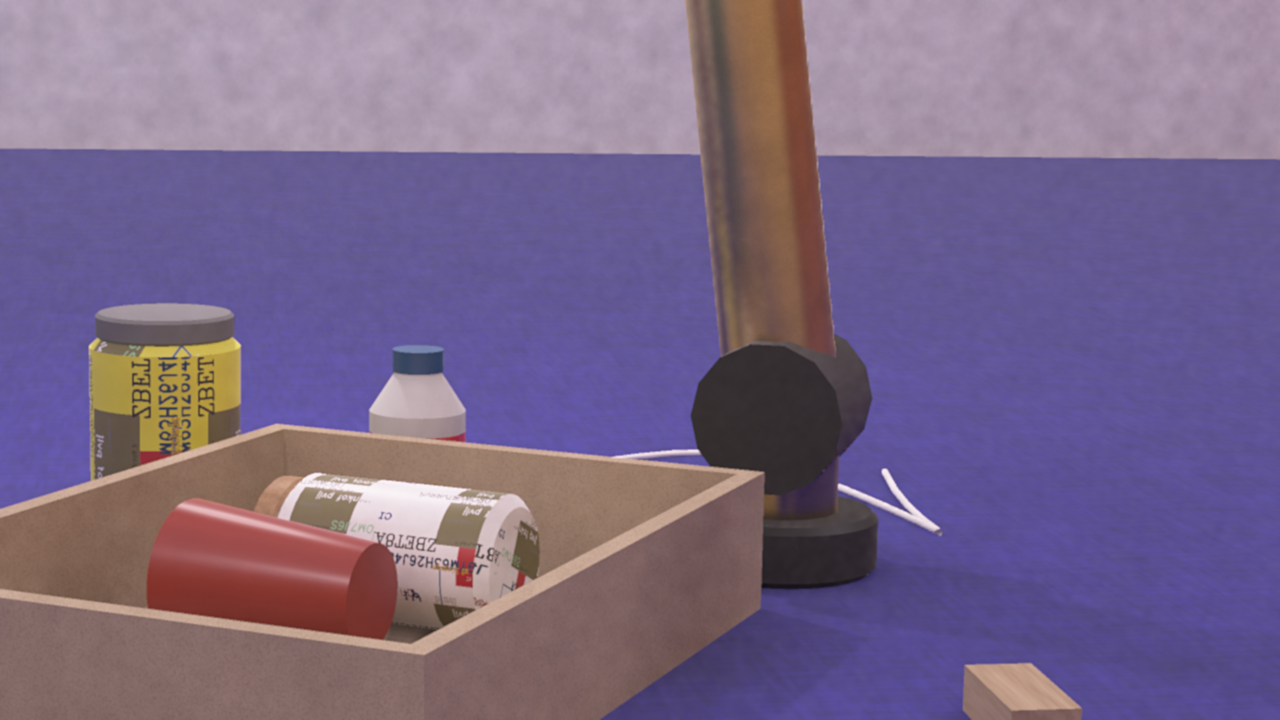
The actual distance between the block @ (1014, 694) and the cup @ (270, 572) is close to 1 ft.
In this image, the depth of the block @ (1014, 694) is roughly 4 ft.
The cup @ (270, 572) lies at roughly 4 ft from the camera.
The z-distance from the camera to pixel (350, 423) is 6 ft.
